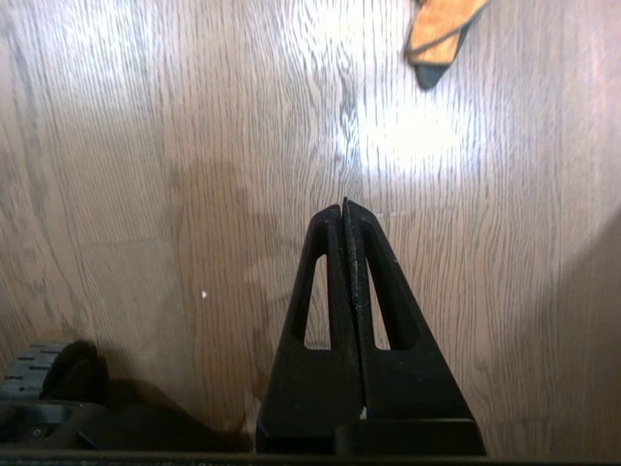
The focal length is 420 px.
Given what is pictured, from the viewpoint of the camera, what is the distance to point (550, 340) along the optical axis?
1.774 ft

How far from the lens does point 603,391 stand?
0.554m

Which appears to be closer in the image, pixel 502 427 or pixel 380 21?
pixel 380 21

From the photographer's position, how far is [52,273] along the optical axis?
0.553 m

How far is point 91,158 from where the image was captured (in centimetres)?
52.6

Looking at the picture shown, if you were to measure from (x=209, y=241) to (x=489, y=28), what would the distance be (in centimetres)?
43.7

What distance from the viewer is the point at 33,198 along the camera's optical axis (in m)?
0.536

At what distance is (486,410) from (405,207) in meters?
0.297

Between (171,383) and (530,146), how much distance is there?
57.2cm

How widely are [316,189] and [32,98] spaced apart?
14.78 inches

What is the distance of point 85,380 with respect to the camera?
0.520 metres

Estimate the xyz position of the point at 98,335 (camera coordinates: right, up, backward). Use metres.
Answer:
(-0.294, -0.141, -0.569)

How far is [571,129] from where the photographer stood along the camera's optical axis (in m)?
0.513

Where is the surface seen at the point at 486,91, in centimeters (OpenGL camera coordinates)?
(21.9, 17.7, -51.6)

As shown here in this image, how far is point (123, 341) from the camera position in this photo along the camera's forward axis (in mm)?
570

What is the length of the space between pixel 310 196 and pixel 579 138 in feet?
1.118

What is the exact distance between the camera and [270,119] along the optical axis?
0.518m

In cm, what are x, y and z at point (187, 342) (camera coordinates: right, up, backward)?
(-17.0, -14.8, -57.0)

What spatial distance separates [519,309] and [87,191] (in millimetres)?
579
